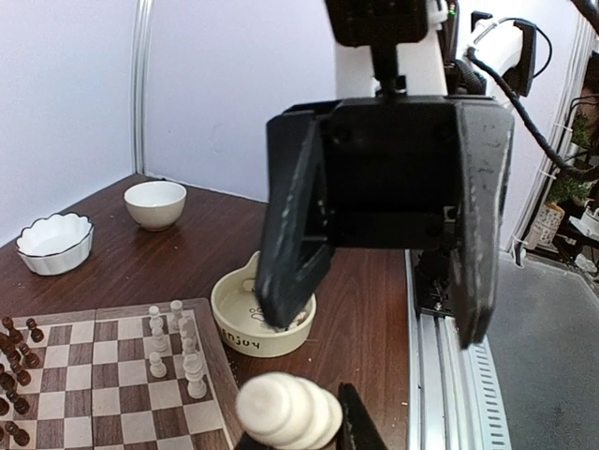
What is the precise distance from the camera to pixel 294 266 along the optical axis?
0.091 metres

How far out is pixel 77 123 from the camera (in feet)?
1.797

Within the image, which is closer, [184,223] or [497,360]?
[497,360]

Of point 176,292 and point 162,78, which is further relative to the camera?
point 162,78

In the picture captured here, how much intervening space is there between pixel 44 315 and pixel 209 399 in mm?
236

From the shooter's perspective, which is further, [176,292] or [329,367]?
[176,292]

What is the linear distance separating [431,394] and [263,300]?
331mm

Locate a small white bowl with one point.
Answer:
(154, 202)

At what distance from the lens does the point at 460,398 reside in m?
0.308

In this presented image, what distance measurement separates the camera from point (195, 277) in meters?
0.439

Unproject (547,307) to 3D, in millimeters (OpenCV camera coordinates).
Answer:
(471, 144, 487)

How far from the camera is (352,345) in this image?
0.375 meters

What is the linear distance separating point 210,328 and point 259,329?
0.060 m

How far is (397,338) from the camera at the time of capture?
394 mm

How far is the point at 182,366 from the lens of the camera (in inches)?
10.99

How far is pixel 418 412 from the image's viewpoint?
0.295 m

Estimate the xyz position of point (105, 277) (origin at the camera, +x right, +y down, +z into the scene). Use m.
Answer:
(-0.302, 0.064, 0.399)

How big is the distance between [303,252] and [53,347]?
324 millimetres
